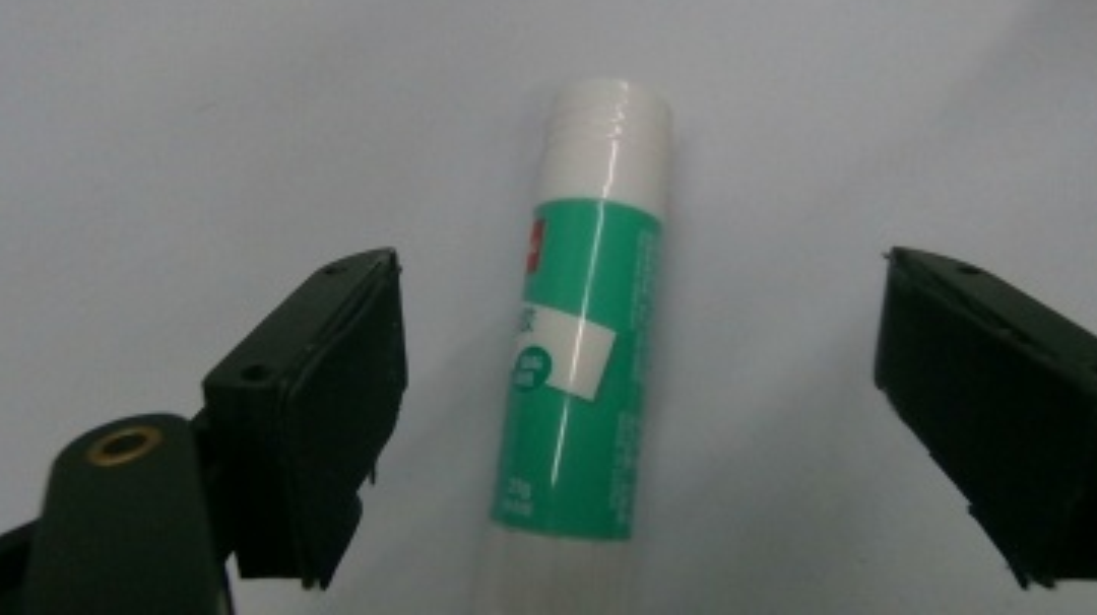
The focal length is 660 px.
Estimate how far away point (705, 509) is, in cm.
12.8
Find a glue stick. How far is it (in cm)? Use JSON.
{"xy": [559, 561], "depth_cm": 10.4}
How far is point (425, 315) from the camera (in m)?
0.141
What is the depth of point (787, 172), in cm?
14.9
